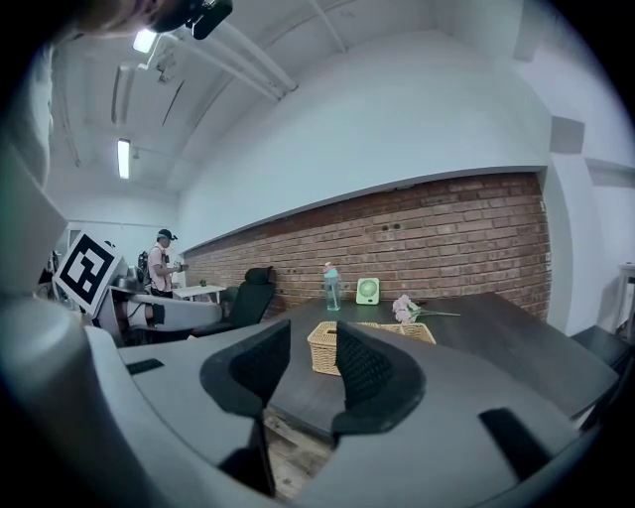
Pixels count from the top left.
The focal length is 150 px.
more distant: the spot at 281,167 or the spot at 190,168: spot at 190,168
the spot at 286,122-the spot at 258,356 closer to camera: spot at 258,356
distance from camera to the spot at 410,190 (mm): 790
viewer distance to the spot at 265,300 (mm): 1089
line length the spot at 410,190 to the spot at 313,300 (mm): 983
